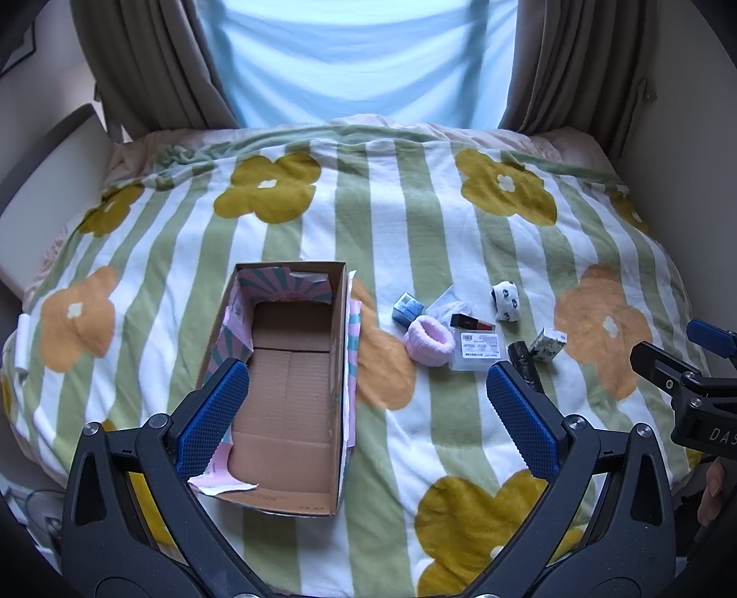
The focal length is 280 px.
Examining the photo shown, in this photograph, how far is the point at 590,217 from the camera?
0.515 metres

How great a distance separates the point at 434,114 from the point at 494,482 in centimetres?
114.5

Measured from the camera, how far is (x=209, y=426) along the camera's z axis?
7.6 centimetres

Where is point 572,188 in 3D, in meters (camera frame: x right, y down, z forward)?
(0.544, -0.252, 0.587)

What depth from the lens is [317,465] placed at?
0.306 m

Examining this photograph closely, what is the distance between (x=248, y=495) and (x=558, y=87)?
4.139ft

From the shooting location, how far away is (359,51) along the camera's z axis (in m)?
0.750

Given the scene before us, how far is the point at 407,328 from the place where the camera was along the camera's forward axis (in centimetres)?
44.6

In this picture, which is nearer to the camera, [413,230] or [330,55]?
[413,230]

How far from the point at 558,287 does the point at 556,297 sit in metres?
0.024

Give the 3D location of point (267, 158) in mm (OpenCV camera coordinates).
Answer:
(-268, -328, 660)

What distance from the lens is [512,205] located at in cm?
56.3

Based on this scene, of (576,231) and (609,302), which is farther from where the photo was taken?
(576,231)

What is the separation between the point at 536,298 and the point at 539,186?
31.2 centimetres

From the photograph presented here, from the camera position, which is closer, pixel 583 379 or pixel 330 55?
pixel 583 379

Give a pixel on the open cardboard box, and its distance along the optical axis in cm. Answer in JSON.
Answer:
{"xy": [285, 390], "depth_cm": 37.3}

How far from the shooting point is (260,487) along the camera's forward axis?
27.3cm

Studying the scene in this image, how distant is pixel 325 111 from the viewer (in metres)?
0.936
